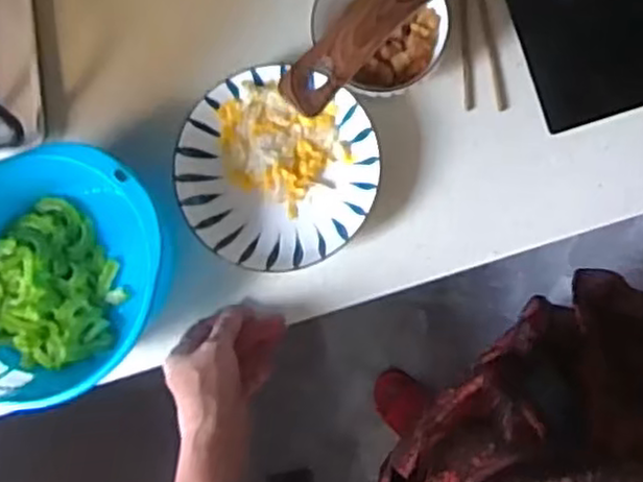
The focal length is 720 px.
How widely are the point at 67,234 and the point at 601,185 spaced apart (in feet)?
1.619

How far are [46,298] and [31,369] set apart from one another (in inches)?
2.57

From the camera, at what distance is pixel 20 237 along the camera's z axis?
0.719 metres

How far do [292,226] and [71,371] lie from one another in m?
0.230

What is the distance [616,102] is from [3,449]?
0.713 metres

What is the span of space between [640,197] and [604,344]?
157mm

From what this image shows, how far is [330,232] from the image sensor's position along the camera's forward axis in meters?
0.663

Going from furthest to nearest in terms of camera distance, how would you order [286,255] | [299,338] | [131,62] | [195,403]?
[299,338], [131,62], [286,255], [195,403]

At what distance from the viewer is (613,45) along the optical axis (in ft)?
1.995

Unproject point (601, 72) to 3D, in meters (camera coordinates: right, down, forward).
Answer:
(0.254, -0.153, 0.613)

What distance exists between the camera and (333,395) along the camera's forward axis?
4.957 feet

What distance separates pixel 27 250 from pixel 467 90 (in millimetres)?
419

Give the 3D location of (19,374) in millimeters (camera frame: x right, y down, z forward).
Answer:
(-262, 116, 724)

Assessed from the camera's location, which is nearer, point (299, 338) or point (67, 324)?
point (67, 324)

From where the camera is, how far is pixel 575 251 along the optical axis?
143.2cm

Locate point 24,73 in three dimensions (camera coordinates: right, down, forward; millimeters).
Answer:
(-272, -161, 738)

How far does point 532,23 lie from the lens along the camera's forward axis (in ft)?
2.068

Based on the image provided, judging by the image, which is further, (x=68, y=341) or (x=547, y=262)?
(x=547, y=262)

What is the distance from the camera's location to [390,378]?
1524 mm

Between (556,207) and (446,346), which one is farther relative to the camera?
(446,346)

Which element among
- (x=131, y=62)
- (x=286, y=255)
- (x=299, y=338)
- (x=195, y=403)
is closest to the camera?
(x=195, y=403)

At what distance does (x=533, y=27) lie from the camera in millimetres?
630

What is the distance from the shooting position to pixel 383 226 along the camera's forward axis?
0.649 metres
